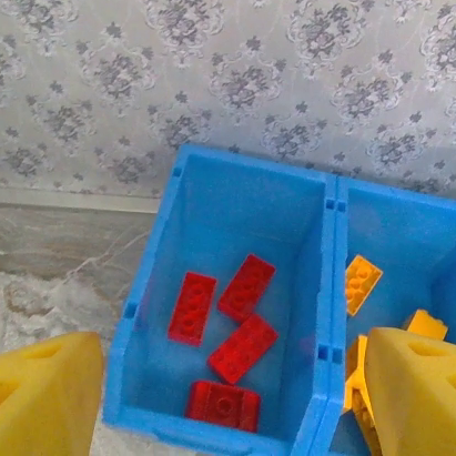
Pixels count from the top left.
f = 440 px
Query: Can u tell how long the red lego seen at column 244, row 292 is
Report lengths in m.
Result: 0.065 m
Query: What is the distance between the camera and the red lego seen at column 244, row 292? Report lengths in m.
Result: 0.429 m
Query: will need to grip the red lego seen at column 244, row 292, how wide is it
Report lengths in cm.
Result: 3.2 cm
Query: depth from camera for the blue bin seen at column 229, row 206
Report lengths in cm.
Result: 45.8 cm
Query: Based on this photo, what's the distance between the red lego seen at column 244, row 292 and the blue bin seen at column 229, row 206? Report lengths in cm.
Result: 8.9 cm
